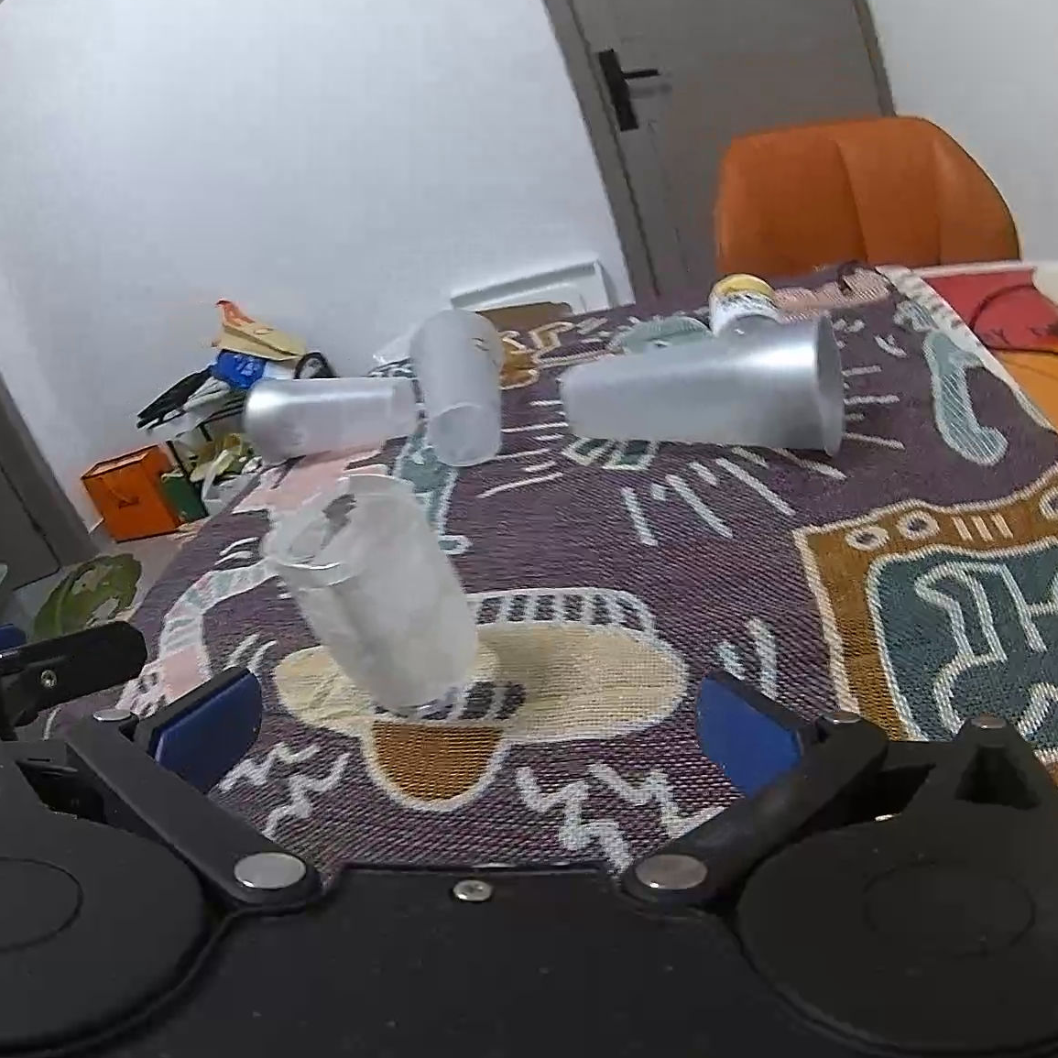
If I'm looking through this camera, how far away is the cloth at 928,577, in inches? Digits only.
10
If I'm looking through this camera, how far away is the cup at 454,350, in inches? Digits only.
22
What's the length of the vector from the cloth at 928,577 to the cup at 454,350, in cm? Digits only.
40
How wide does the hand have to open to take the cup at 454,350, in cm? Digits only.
6
